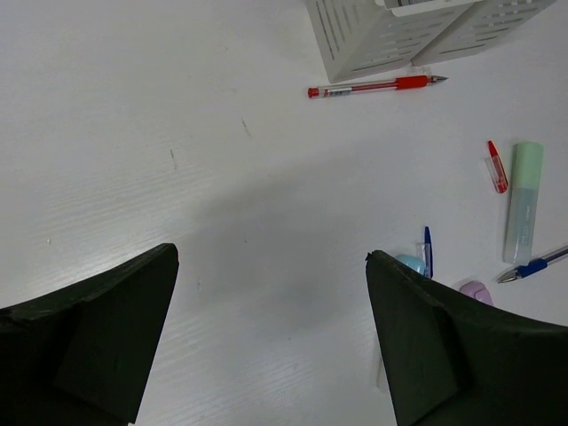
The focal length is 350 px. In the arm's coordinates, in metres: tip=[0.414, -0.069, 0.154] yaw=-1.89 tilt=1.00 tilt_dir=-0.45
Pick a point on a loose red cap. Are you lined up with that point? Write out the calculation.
Loose red cap: pixel (497, 166)
Spot straight below the gripper: (243, 253)
Error right in the picture ≈ 0.243 m
Error up in the picture ≈ 0.083 m
Picture right, in the arm's axes = (cos(yaw), sin(yaw)) = (cos(-1.89), sin(-1.89)) = (-0.314, -0.949)
Picture up, in the arm's axes = (-sin(yaw), cos(yaw)) = (0.949, -0.314)
Move = error right × picture right + error up × picture up = 0.243 × (-0.314, -0.949) + 0.083 × (0.949, -0.314) = (0.002, -0.257) m
New position = tip + move = (0.414, -0.069) + (0.002, -0.257) = (0.416, -0.326) m
Length of the move = √(0.002² + (-0.257)²) = 0.257 m
Lined up (within 0.02 m)? 0.257 ≥ 0.02, so no
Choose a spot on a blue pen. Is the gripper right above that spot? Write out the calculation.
Blue pen: pixel (532, 264)
Spot straight below the gripper: (243, 253)
Error right in the picture ≈ 0.278 m
Error up in the picture ≈ -0.011 m
Picture right, in the arm's axes = (cos(yaw), sin(yaw)) = (cos(-1.89), sin(-1.89)) = (-0.314, -0.949)
Picture up, in the arm's axes = (-sin(yaw), cos(yaw)) = (0.949, -0.314)
Move = error right × picture right + error up × picture up = 0.278 × (-0.314, -0.949) + (-0.011) × (0.949, -0.314) = (-0.098, -0.260) m
New position = tip + move = (0.414, -0.069) + (-0.098, -0.260) = (0.316, -0.329) m
Length of the move = √((-0.098)² + (-0.260)²) = 0.278 m
Lined up (within 0.02 m)? 0.278 ≥ 0.02, so no
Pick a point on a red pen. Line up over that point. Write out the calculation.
Red pen: pixel (373, 86)
Spot straight below the gripper: (243, 253)
Error right in the picture ≈ 0.111 m
Error up in the picture ≈ 0.147 m
Picture right, in the arm's axes = (cos(yaw), sin(yaw)) = (cos(-1.89), sin(-1.89)) = (-0.314, -0.949)
Picture up, in the arm's axes = (-sin(yaw), cos(yaw)) = (0.949, -0.314)
Move = error right × picture right + error up × picture up = 0.111 × (-0.314, -0.949) + 0.147 × (0.949, -0.314) = (0.105, -0.151) m
New position = tip + move = (0.414, -0.069) + (0.105, -0.151) = (0.519, -0.220) m
Length of the move = √(0.105² + (-0.151)²) = 0.184 m
Already lined up (within 0.02 m)? 0.184 ≥ 0.02, so no
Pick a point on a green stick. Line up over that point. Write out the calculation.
Green stick: pixel (524, 202)
Spot straight below the gripper: (243, 253)
Error right in the picture ≈ 0.261 m
Error up in the picture ≈ 0.047 m
Picture right, in the arm's axes = (cos(yaw), sin(yaw)) = (cos(-1.89), sin(-1.89)) = (-0.314, -0.949)
Picture up, in the arm's axes = (-sin(yaw), cos(yaw)) = (0.949, -0.314)
Move = error right × picture right + error up × picture up = 0.261 × (-0.314, -0.949) + 0.047 × (0.949, -0.314) = (-0.037, -0.262) m
New position = tip + move = (0.414, -0.069) + (-0.037, -0.262) = (0.377, -0.331) m
Length of the move = √((-0.037)² + (-0.262)²) = 0.265 m
Already lined up (within 0.02 m)? 0.265 ≥ 0.02, so no
